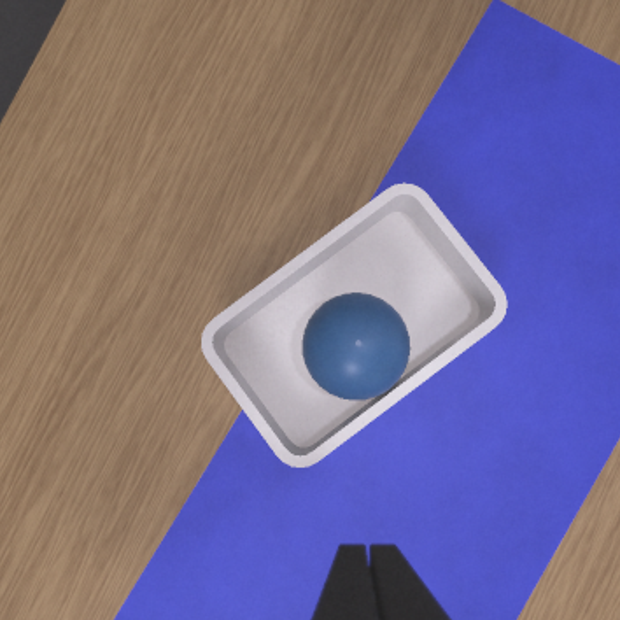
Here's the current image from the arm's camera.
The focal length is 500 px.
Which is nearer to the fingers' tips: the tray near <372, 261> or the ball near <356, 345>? the ball
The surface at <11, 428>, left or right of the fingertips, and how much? 0.233 metres left
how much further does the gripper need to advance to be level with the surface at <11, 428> roughly 0.223 metres
